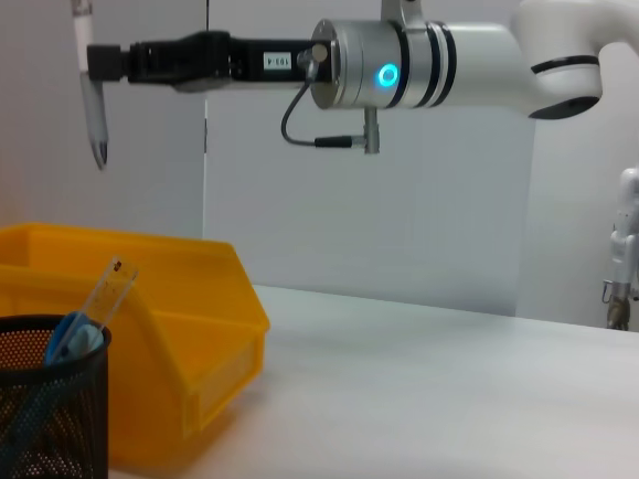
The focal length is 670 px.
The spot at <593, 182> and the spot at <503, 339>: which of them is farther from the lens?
spot at <593, 182>

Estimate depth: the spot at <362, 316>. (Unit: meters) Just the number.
0.756

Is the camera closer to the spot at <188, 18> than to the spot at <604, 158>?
Yes.

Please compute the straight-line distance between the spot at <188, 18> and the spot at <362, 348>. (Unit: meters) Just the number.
0.435

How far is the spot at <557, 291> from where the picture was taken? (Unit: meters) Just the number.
2.417

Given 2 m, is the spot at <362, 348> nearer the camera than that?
Yes.

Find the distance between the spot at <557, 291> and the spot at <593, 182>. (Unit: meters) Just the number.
0.398

